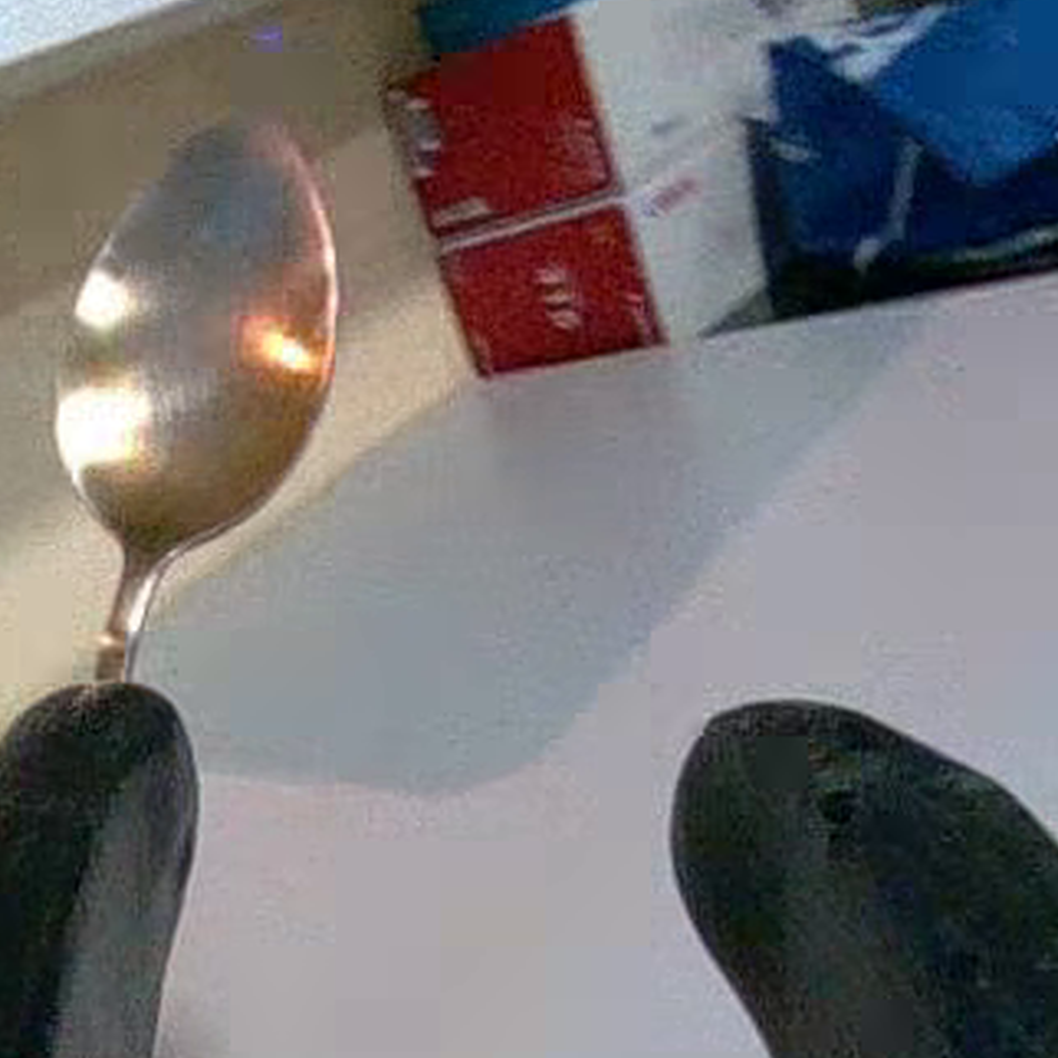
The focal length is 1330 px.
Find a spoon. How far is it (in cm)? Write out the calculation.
Position in the image: (192, 386)
Edges: (60, 376), (311, 430)
Apparent span = √((311 − 60)² + (430 − 376)²) = 257 px
True span ≈ 3.9 cm
Distance from the camera = focal length × true span / apparent span = 1330 × 3.9 / 257 = 20.2 cm
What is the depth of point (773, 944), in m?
0.088
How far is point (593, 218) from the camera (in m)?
0.790
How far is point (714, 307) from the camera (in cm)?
81.9
